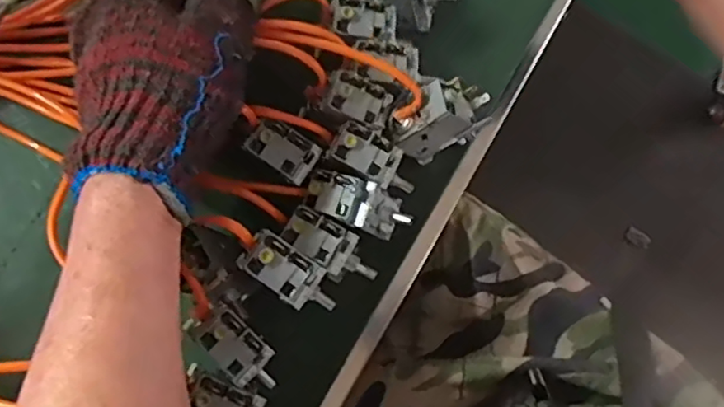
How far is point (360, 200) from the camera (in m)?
0.33
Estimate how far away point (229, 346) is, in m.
0.30
